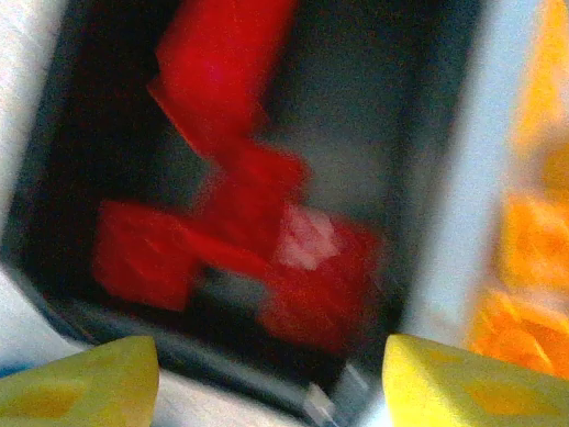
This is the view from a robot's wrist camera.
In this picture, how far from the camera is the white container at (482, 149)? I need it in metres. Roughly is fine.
0.10
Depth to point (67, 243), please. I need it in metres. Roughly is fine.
0.15
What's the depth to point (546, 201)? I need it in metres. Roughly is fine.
0.15
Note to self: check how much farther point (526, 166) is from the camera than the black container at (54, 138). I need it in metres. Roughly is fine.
0.04
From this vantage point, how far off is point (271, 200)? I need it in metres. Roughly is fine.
0.16
